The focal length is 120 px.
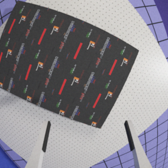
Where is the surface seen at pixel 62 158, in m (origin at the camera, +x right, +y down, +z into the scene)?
(-0.055, 0.193, 0.254)

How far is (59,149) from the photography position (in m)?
0.246

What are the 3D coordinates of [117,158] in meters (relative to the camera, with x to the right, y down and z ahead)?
(0.095, 0.206, 0.271)

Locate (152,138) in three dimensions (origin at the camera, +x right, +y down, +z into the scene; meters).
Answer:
(0.195, 0.154, 0.268)

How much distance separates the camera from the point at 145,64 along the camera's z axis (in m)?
0.219

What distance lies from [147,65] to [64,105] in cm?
18.6

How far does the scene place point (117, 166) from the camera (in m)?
0.281

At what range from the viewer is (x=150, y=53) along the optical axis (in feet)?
0.703

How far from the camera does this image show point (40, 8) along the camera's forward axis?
5.96 inches

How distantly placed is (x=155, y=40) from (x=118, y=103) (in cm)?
16.3

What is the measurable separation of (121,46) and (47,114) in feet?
0.623

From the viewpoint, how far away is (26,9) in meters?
0.149

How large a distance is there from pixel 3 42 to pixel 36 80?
0.090 meters

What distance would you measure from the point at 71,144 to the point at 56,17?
26.0 cm

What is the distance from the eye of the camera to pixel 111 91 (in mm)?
191

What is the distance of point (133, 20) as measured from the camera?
197 millimetres

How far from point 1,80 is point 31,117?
0.099 metres

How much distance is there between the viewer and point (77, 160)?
0.849 feet
